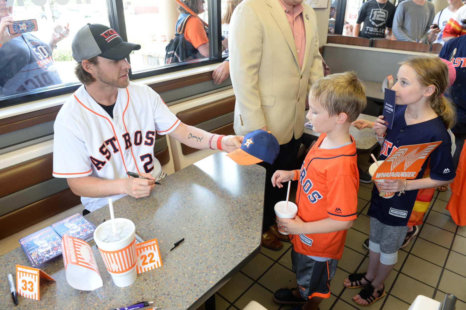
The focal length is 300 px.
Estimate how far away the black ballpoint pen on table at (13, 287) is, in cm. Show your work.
Edges: (9, 273), (16, 305)
Physical size ≈ 10.1 cm
Apparent size = √((16 − 9)² + (305 − 273)²) = 33 px
Depth = focal length × physical size ÷ apparent size = 300 × 10.1 ÷ 33 = 91.8 cm
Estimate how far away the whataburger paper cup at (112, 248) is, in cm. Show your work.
Edges: (116, 218), (119, 287)
Physical size ≈ 20.7 cm
Apparent size = √((119 − 116)² + (287 − 218)²) = 69 px
Depth = focal length × physical size ÷ apparent size = 300 × 20.7 ÷ 69 = 90.0 cm
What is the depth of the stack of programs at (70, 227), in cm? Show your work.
Edges: (51, 224), (93, 232)
Physical size ≈ 16.9 cm
Apparent size = √((93 − 51)² + (232 − 224)²) = 43 px
Depth = focal length × physical size ÷ apparent size = 300 × 16.9 ÷ 43 = 117.9 cm
